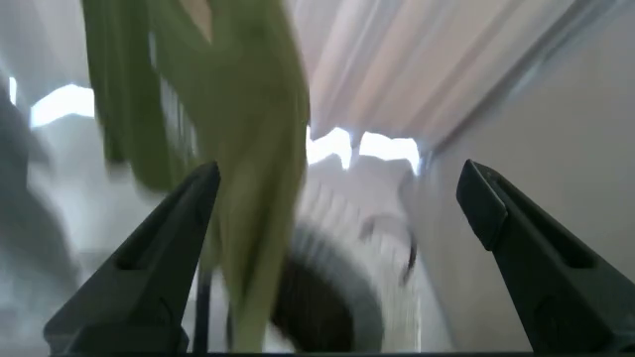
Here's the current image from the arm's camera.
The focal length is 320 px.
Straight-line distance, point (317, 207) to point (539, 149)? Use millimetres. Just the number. 699
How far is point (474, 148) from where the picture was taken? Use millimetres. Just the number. 1178
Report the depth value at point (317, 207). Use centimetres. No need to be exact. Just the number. 79
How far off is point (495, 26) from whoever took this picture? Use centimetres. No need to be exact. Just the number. 105
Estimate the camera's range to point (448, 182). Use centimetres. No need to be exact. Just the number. 129
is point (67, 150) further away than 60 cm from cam yes
